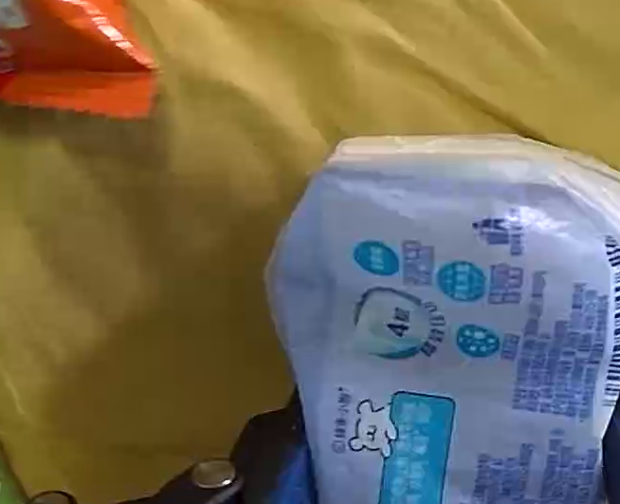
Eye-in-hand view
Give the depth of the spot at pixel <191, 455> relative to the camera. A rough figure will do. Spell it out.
One hundred thirty millimetres.
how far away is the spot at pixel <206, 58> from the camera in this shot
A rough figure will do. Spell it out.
One hundred sixteen millimetres.
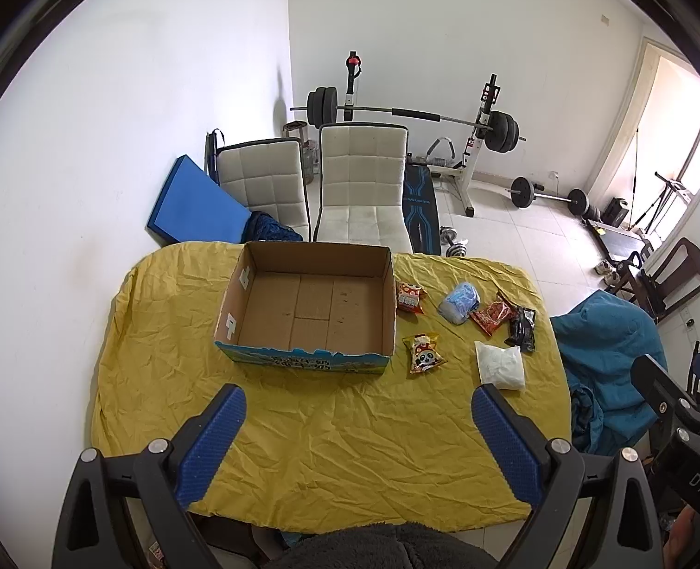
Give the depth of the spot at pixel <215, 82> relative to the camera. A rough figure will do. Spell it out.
Eight hundred seventy-seven millimetres.
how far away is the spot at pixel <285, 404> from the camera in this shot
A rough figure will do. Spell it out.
Five hundred sixteen millimetres.
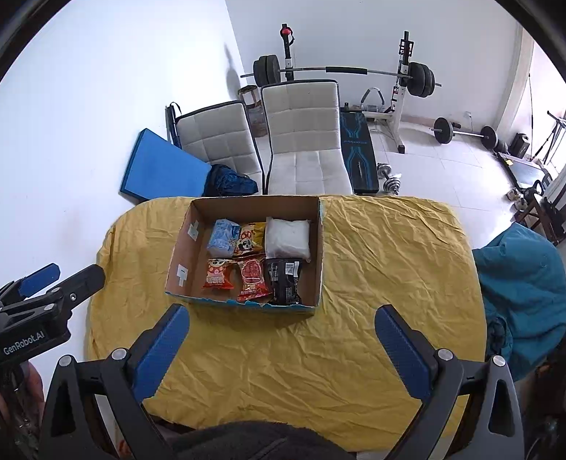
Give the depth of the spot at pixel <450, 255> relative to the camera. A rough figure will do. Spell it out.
Four hundred seventy-three millimetres.
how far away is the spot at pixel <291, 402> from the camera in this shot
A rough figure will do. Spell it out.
Three hundred seventy-six millimetres.
